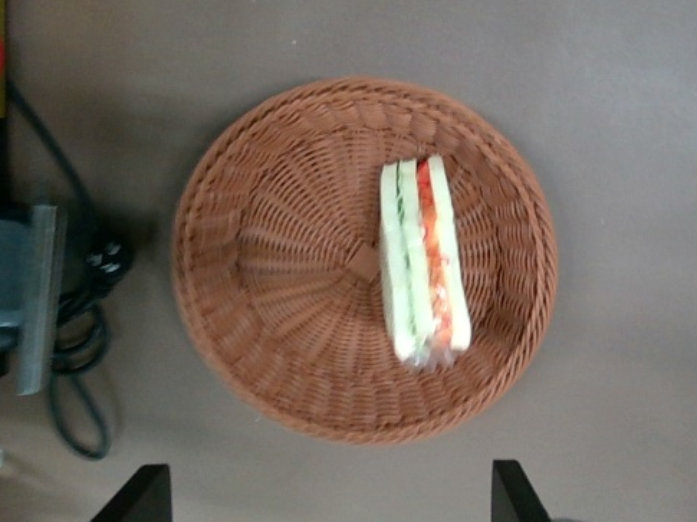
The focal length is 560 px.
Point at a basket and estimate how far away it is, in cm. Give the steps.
Position in the image: (278, 285)
Endpoints: (174, 251), (556, 270)
Apparent size = √((556 - 174)² + (270 - 251)²) = 382 px
True size ≈ 28.7 cm
Distance from the camera = focal length · true size / apparent size = 560 · 28.7 / 382 = 42.1 cm
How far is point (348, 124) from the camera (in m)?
0.423
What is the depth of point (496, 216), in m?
0.444
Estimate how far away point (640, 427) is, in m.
0.519
